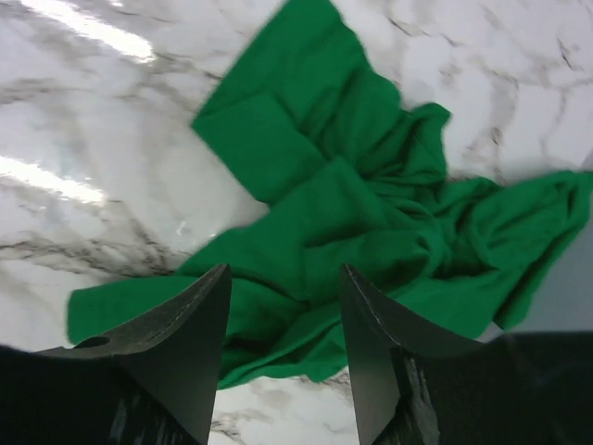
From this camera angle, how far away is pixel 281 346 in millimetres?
224

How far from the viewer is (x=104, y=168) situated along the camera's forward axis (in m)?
0.229

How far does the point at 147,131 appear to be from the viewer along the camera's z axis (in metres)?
0.226

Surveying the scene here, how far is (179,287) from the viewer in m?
0.239

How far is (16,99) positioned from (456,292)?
298mm

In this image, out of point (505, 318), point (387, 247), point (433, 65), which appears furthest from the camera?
point (505, 318)

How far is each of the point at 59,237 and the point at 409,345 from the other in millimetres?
247

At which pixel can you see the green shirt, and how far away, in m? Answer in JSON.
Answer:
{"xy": [371, 213], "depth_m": 0.198}

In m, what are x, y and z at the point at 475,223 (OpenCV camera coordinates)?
(0.126, 0.000, 0.257)

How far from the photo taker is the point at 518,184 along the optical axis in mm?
262

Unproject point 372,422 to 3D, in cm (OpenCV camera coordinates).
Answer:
(1.8, 4.8, 8.7)

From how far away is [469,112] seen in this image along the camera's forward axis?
258mm

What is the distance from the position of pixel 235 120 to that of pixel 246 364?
14.9cm

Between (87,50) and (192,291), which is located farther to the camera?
(87,50)

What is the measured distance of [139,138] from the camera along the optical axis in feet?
0.743

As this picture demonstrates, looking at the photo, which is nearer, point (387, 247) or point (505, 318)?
point (387, 247)

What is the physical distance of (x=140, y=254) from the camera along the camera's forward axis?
25.1 centimetres

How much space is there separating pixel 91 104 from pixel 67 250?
99 millimetres
